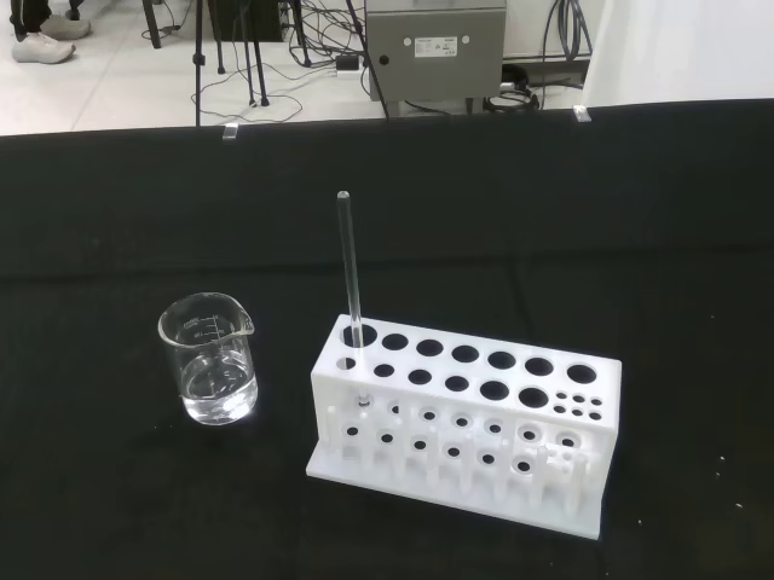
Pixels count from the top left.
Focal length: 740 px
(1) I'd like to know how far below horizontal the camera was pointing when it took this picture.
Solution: About 40 deg
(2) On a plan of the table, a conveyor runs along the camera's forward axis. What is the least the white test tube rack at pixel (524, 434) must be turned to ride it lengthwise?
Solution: About 74 deg
